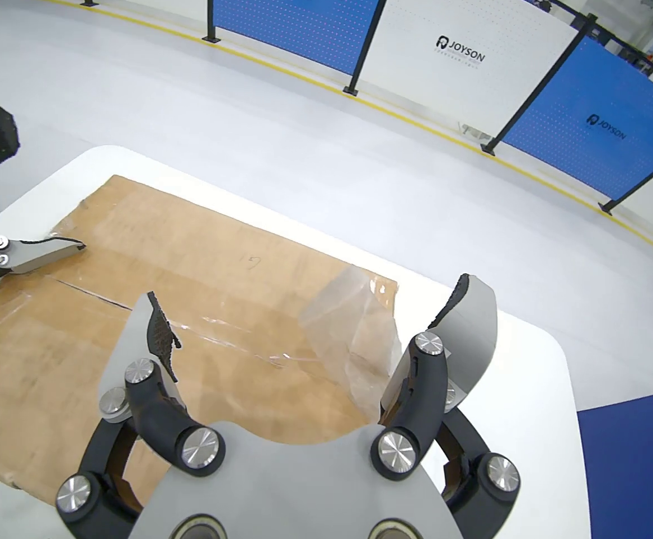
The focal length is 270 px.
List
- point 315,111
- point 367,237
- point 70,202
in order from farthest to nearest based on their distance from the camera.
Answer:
point 315,111
point 367,237
point 70,202

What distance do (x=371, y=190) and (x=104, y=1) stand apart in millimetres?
3252

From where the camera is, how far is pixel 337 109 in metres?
2.143

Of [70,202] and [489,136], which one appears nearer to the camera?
[70,202]

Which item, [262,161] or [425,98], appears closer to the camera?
[262,161]

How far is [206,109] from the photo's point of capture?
171.1 cm

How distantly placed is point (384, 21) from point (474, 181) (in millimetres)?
1424

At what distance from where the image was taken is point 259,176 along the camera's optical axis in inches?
59.25

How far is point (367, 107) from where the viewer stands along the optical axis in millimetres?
2318

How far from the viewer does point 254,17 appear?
213.5 cm

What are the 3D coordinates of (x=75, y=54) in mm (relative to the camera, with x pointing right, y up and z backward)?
(-1868, 1607, -1698)

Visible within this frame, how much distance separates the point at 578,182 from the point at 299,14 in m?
3.041

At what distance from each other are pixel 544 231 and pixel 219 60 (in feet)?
9.636

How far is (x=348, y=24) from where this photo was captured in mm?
2064

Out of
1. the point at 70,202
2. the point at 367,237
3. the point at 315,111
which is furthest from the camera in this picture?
the point at 315,111

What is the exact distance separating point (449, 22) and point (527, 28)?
1.865 feet

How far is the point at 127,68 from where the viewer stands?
175.0 cm

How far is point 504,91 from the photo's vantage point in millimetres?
2180

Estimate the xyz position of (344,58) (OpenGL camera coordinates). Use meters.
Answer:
(0.126, 1.799, -2.245)

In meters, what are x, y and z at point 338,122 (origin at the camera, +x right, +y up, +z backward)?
(0.056, 1.119, -2.050)

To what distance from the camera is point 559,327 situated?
5.166 feet

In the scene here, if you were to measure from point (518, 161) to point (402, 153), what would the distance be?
4.483 ft

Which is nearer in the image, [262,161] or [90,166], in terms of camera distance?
[90,166]
